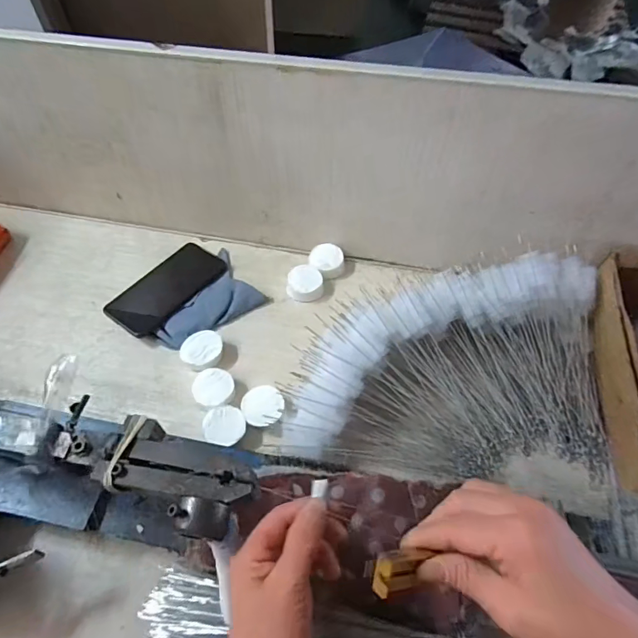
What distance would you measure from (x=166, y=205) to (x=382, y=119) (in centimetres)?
34.0

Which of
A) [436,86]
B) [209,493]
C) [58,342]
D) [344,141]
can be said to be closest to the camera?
[209,493]

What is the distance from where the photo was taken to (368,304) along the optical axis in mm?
500

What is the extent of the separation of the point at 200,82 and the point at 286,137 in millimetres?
109

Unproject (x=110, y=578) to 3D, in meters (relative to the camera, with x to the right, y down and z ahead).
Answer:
(-0.198, 0.246, 0.416)

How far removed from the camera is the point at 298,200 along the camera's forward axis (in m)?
0.581

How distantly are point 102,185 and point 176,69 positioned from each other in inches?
9.40

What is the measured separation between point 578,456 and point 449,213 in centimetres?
31.5

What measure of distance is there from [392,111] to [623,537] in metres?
0.461

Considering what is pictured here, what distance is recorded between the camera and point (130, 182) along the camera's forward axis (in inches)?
24.11

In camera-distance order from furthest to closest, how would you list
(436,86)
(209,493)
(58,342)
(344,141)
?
(58,342) → (344,141) → (436,86) → (209,493)

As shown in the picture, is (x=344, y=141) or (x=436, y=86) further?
(x=344, y=141)

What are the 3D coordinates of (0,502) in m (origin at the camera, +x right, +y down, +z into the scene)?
(-0.297, 0.170, 0.405)

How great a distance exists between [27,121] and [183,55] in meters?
0.274

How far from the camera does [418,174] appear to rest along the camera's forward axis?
1.678ft

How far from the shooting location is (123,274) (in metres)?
0.608

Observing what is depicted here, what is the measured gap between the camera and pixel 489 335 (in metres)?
0.509

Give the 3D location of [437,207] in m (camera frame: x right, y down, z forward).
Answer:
(0.148, -0.140, 0.537)

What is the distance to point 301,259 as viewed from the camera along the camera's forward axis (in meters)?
0.642

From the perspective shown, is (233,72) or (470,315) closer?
(233,72)

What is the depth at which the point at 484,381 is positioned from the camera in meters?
0.503

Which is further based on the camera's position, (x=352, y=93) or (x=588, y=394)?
(x=588, y=394)

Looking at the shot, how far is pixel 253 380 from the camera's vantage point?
52.1 cm
